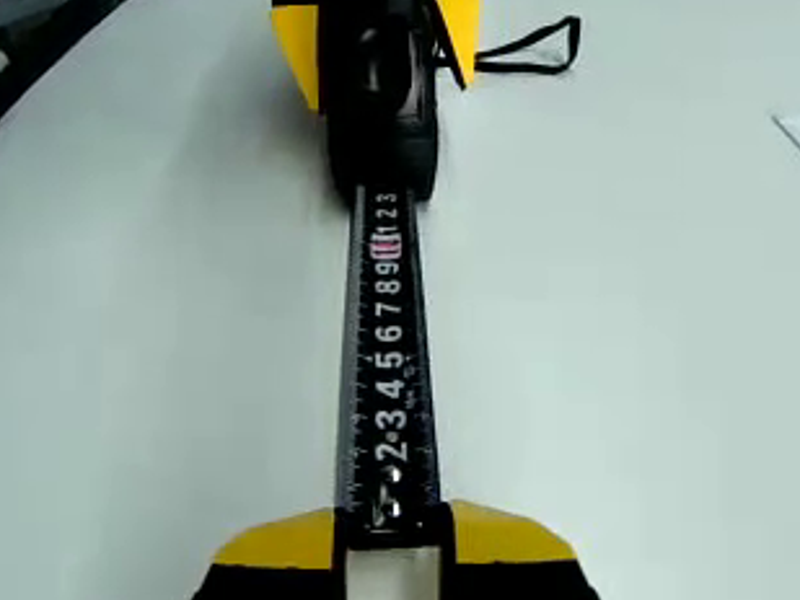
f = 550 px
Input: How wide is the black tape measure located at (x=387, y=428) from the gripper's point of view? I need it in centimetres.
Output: 2.4 cm
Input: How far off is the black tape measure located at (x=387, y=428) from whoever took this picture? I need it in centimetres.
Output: 13.8 cm
